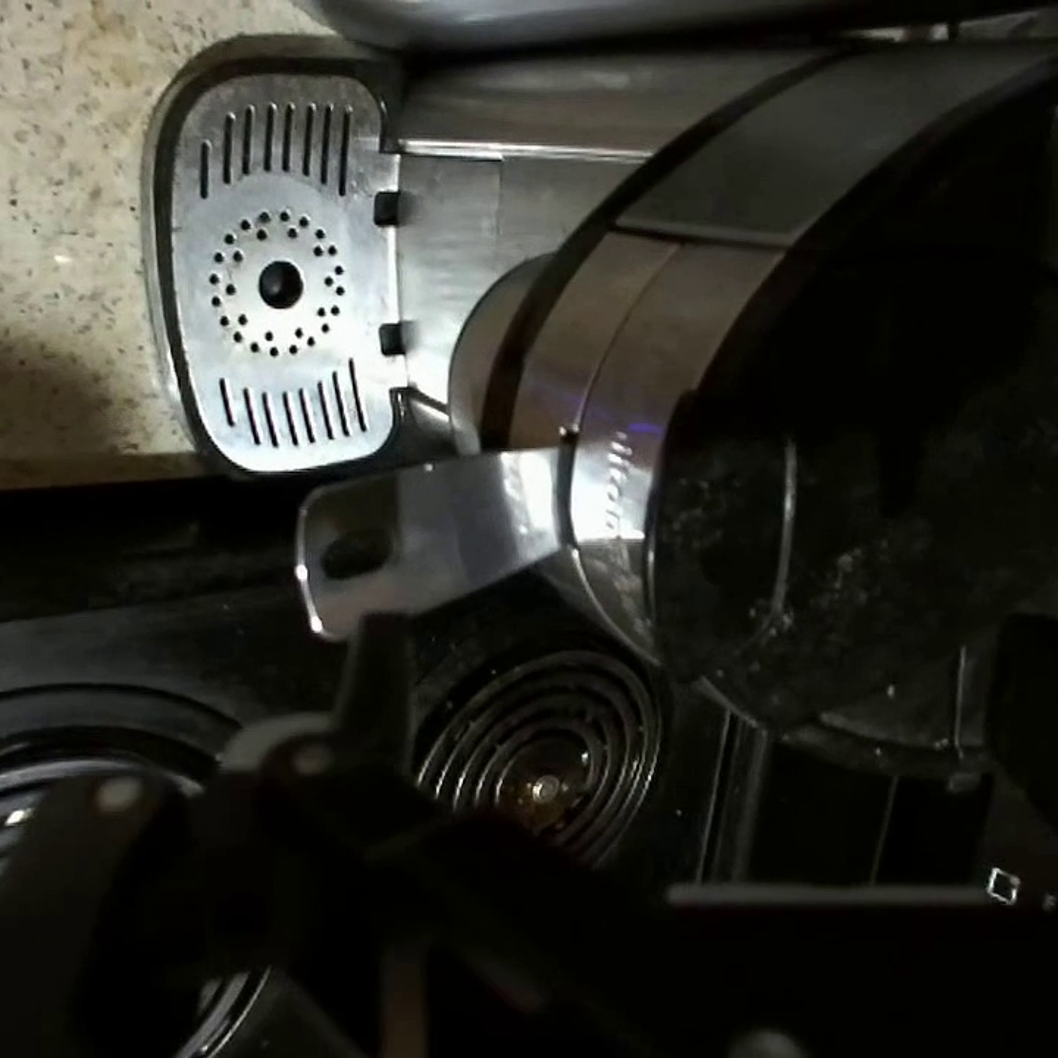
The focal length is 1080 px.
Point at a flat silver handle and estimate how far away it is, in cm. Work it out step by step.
Location: (465, 531)
Edge pixels: (413, 466), (457, 600)
Apparent span = sqrt((457 - 413)**2 + (600 - 466)**2) = 141 px
Real span ~ 2.5 cm
Depth = focal length * real span / apparent span = 1080 * 2.5 / 141 = 19.1 cm
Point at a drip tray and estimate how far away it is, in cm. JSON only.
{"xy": [281, 351], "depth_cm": 44.3}
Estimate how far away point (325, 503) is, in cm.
17.2
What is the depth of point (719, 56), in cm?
30.6
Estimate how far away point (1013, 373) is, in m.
0.202
